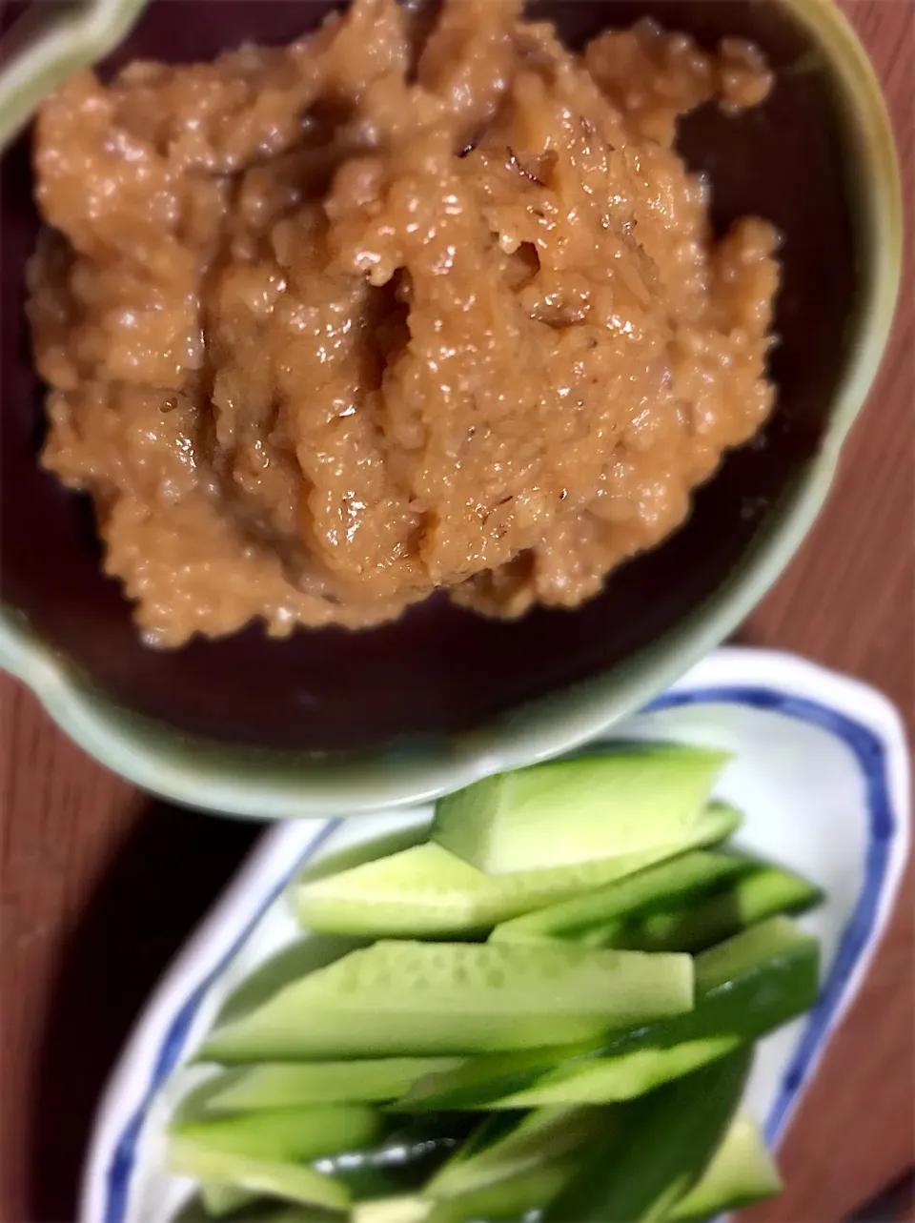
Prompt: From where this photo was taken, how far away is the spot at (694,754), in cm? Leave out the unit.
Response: 23.4

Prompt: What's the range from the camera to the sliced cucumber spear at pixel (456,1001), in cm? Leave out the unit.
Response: 22.7

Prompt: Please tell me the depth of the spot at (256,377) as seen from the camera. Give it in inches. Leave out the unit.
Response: 7.1

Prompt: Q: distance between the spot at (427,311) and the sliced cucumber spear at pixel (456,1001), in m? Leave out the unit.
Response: 0.096

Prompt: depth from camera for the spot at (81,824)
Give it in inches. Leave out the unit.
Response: 9.0

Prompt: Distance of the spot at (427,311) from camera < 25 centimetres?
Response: Yes.

